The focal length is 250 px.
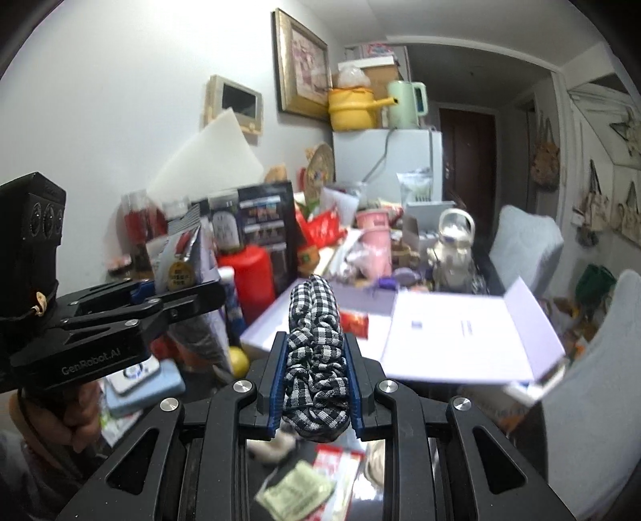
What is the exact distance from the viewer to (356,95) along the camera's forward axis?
87.9 cm

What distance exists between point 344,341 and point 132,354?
97 millimetres

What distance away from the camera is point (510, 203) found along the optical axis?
2.527 meters

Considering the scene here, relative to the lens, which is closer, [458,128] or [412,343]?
[412,343]

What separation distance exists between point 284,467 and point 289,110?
3.329ft

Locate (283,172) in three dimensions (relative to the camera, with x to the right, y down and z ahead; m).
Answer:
(-0.070, -0.222, 0.509)

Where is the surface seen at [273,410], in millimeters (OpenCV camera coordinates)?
(-14, 45, 71)

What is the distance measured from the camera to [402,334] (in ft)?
1.164

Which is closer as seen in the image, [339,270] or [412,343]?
[412,343]

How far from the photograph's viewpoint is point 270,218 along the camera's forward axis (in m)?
0.518

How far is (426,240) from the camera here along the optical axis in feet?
2.082

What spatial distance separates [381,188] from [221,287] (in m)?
1.065

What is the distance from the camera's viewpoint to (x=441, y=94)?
2.371m

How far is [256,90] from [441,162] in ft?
2.648

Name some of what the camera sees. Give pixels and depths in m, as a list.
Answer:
- open pale purple box [374,306]: 0.500 m
- pink cup [375,231]: 0.569 m
- black box [264,216]: 0.514 m
- packet [180,256]: 0.134 m
- red canister [252,276]: 0.442 m
- white teapot [452,244]: 0.518 m

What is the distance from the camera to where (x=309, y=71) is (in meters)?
0.831

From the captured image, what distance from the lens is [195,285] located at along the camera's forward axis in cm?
13.8
